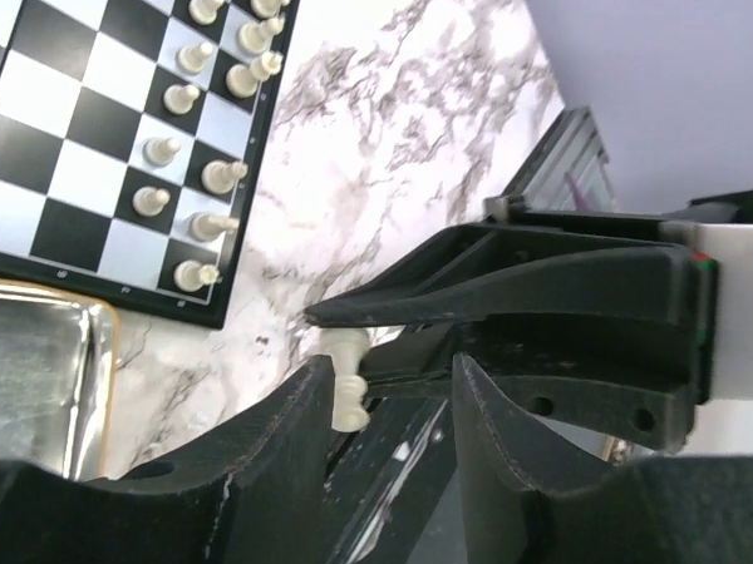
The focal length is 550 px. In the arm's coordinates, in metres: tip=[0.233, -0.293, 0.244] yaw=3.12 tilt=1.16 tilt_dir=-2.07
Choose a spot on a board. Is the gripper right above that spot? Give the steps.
Board: pixel (26, 74)
Where the gripper would land: (111, 353)
Gap right in the picture ≈ -0.050 m
Gap up in the picture ≈ 0.137 m
Picture right, in the arm's axes = (cos(yaw), sin(yaw)) = (cos(3.12), sin(3.12)) = (-1.000, 0.022)
Picture up, in the arm's axes = (-sin(yaw), cos(yaw)) = (-0.022, -1.000)
Move = gap right × picture right + gap up × picture up = -0.050 × (-1.000, 0.022) + 0.137 × (-0.022, -1.000) = (0.047, -0.138) m
New position = tip + move = (0.233, -0.293) + (0.047, -0.138) = (0.280, -0.431) m
Distance to move = √(0.047² + (-0.138)²) = 0.146 m
Lined up (within 0.02 m)? 0.146 ≥ 0.02, so no
